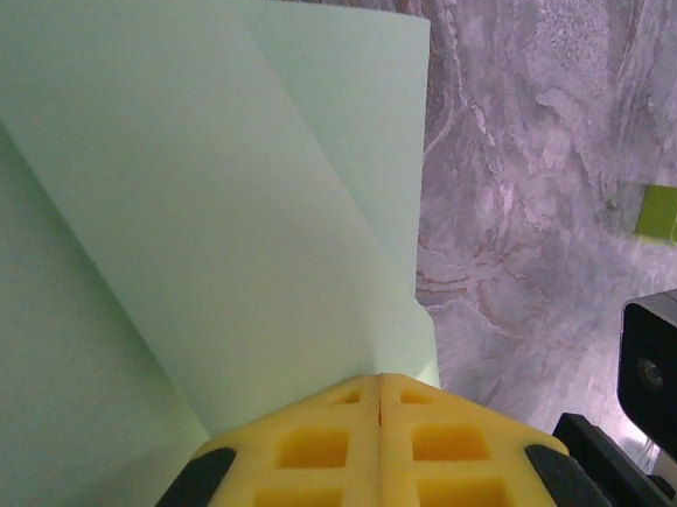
1. The small lime-green brick at (667, 213) - right of the hand or not?
yep
2. What advance is still needed to bring the fingertips level with the small lime-green brick at (667, 213)? Tell me briefly.
Estimated 17.8 centimeters.
